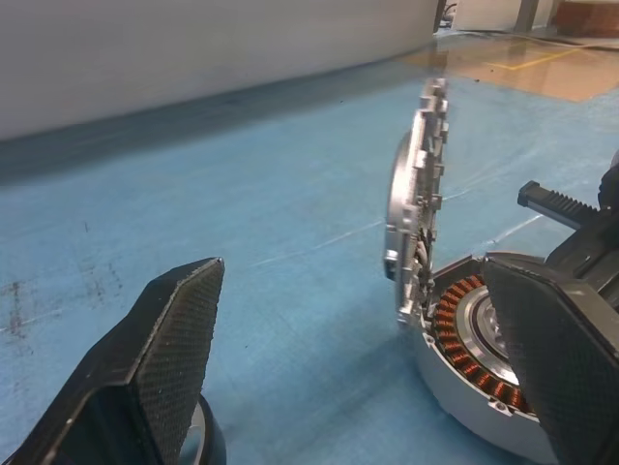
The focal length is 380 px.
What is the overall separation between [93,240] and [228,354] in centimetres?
16.3

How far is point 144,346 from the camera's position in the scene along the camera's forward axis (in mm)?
64

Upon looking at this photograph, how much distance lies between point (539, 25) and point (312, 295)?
3.496 ft

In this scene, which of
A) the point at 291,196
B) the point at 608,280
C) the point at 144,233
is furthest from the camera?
the point at 291,196

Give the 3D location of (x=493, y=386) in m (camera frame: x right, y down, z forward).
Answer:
(0.070, 0.058, 0.144)

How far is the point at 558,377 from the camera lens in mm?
72

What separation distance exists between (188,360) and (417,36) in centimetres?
92.5

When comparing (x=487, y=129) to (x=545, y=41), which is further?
(x=545, y=41)

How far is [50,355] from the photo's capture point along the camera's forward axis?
0.658 feet

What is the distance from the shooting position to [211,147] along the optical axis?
0.42 metres

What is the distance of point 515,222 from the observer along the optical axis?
0.28 m

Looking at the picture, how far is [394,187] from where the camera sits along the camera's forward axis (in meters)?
0.12

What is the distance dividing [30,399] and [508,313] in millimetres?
211

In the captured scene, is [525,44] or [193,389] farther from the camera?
[525,44]

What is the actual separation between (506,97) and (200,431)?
57.1 cm

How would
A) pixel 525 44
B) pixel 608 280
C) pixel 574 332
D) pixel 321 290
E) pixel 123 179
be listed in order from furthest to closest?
pixel 525 44 → pixel 123 179 → pixel 321 290 → pixel 608 280 → pixel 574 332

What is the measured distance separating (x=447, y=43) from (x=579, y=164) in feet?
2.15

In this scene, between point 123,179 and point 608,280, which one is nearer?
point 608,280

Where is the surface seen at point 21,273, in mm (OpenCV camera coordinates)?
(-199, 27, 258)

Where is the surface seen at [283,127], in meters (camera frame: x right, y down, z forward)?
(-0.033, -0.131, 0.466)

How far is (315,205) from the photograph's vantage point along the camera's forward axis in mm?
312

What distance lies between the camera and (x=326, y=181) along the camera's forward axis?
0.35 m

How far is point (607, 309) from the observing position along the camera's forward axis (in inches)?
2.67
